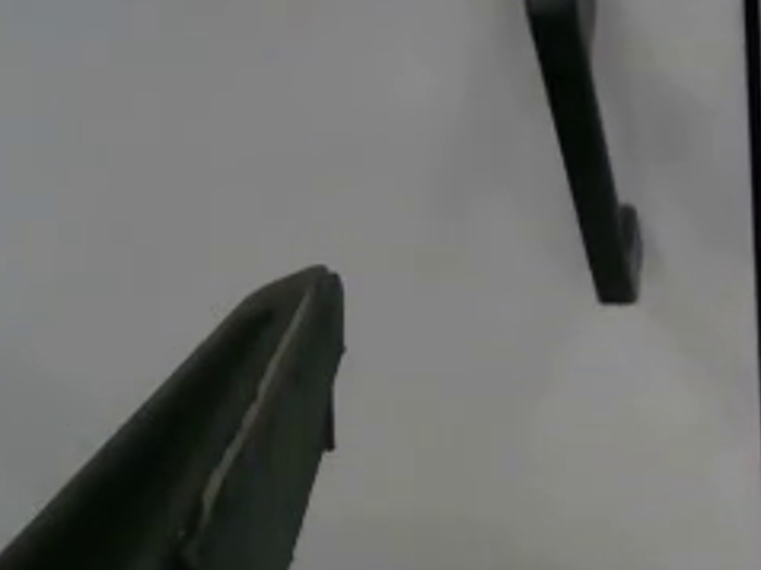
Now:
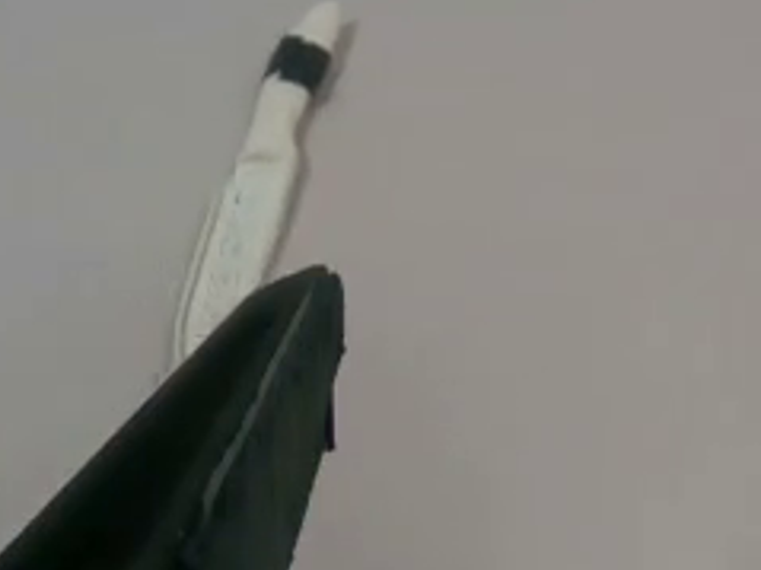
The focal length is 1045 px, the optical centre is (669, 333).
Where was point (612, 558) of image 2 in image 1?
out of view
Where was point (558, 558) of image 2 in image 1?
out of view
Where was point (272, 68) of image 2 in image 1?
out of view
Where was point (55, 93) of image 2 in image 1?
out of view
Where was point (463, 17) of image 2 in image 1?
out of view
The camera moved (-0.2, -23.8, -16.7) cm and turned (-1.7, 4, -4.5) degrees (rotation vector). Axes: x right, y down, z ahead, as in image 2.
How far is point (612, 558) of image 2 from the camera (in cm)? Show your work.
In image 1: out of view, so can't triangulate
Estimated depth ≈ 32.3 cm
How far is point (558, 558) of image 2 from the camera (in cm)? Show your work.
In image 1: out of view, so can't triangulate
Estimated depth ≈ 32.3 cm
